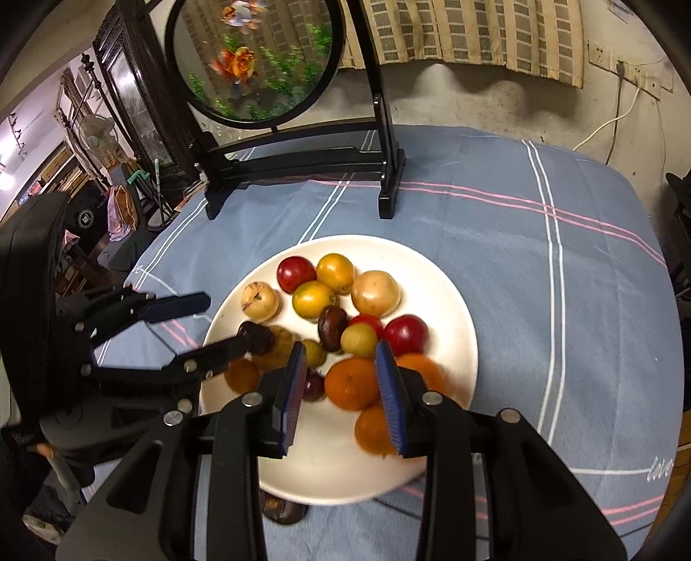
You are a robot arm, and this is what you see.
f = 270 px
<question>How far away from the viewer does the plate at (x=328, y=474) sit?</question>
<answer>Approx. 17.0 centimeters</answer>
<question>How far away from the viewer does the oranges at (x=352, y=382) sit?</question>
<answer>Approx. 18.5 centimeters</answer>
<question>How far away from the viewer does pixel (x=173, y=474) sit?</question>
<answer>Approx. 4.3 centimeters</answer>
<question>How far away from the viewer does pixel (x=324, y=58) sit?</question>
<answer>Approx. 23.7 centimeters</answer>
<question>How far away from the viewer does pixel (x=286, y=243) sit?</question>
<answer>Approx. 35.0 centimeters</answer>
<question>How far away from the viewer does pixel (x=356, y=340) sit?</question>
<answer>Approx. 19.3 centimeters</answer>
